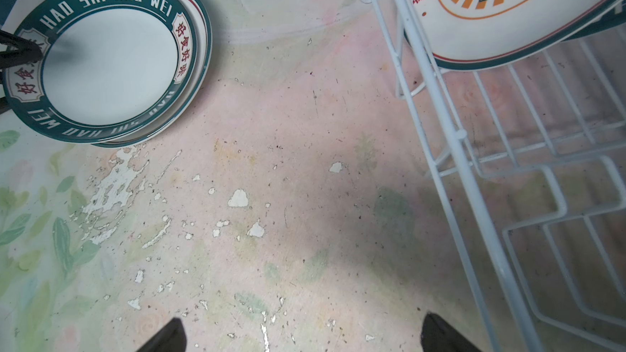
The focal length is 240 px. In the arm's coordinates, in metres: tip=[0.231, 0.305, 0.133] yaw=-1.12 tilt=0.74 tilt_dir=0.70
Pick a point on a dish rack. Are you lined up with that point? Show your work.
Dish rack: at (498, 159)
Going straight down, the gripper lands at: (329, 288)
Offset right in the image ≈ 0.145 m
Offset up in the image ≈ 0.098 m
Image right, in the arm's axes = (cos(yaw), sin(yaw)) = (cos(-1.12), sin(-1.12)) = (0.436, -0.900)
Image up, in the arm's axes = (-sin(yaw), cos(yaw)) = (0.900, 0.436)
Move = offset right * image right + offset up * image up = 0.145 * (0.436, -0.900) + 0.098 * (0.900, 0.436) = (0.151, -0.088) m
Target = tip + move = (0.231, 0.305) + (0.151, -0.088) = (0.382, 0.217) m
Length of the move = sqrt(0.151^2 + (-0.088)^2) = 0.175 m
Lined up (within 0.02 m)? 0.175 >= 0.02, so no
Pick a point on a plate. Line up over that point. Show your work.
Plate: at (113, 31)
Going straight down, the gripper lands at: (329, 288)
Offset right in the image ≈ -0.243 m
Offset up in the image ≈ 0.270 m
Image right, in the arm's axes = (cos(yaw), sin(yaw)) = (cos(-1.12), sin(-1.12)) = (0.436, -0.900)
Image up, in the arm's axes = (-sin(yaw), cos(yaw)) = (0.900, 0.436)
Move = offset right * image right + offset up * image up = -0.243 * (0.436, -0.900) + 0.270 * (0.900, 0.436) = (0.137, 0.336) m
Target = tip + move = (0.231, 0.305) + (0.137, 0.336) = (0.368, 0.641) m
Length of the move = sqrt(0.137^2 + 0.336^2) = 0.363 m
Lined up already (within 0.02 m)? 0.363 >= 0.02, so no
